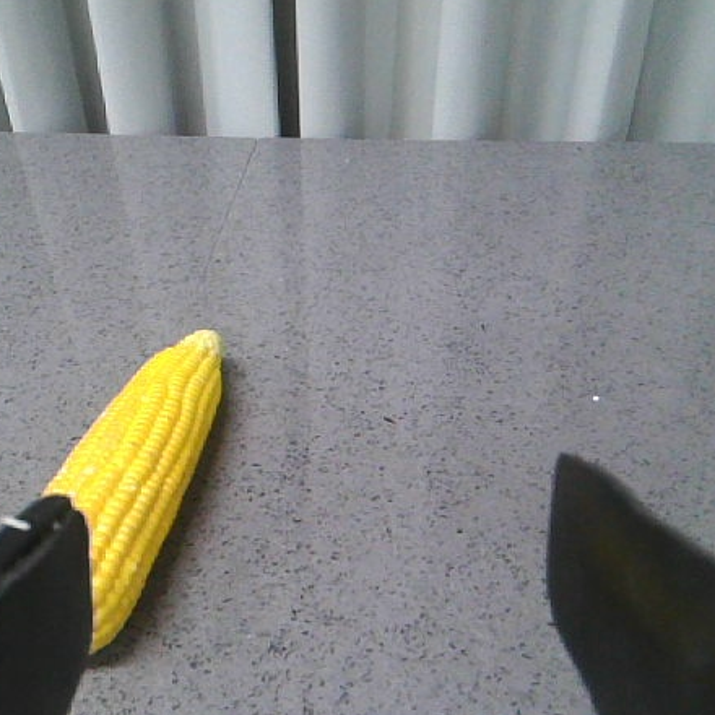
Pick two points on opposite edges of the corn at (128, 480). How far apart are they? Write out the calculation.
Actual size: about 4.8 cm
Edge pixels: (70, 454), (179, 504)
Size in pixels = sqrt((179 - 70)^2 + (504 - 454)^2) = 120 px
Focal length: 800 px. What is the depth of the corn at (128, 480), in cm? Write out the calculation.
Distance = focal length * actual size / size in pixels = 800 * 4.8 / 120 = 32.0 cm
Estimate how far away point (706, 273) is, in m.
0.50
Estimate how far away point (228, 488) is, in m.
0.36
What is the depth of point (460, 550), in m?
0.33
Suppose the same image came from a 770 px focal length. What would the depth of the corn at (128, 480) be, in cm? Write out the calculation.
Distance = focal length * actual size / size in pixels = 770 * 4.8 / 120 = 30.8 cm
